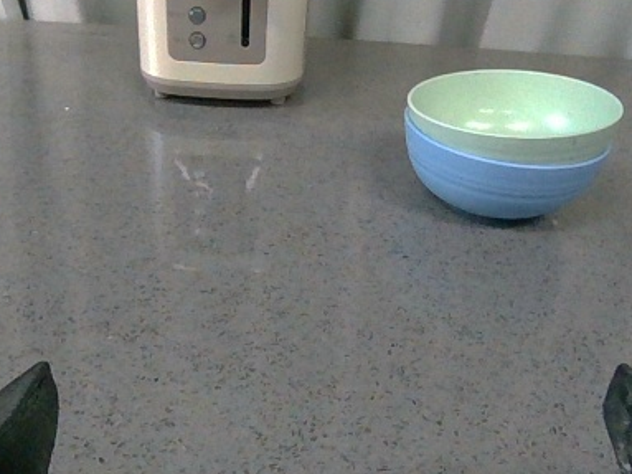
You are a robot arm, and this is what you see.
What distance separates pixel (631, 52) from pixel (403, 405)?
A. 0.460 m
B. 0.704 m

B

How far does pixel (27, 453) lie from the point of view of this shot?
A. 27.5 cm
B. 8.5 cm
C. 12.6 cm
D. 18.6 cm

B

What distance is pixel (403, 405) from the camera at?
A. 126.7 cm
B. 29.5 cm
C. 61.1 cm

B

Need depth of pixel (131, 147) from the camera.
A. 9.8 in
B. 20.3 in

B

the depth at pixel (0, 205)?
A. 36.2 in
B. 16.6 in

B

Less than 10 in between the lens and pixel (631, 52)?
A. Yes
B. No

B

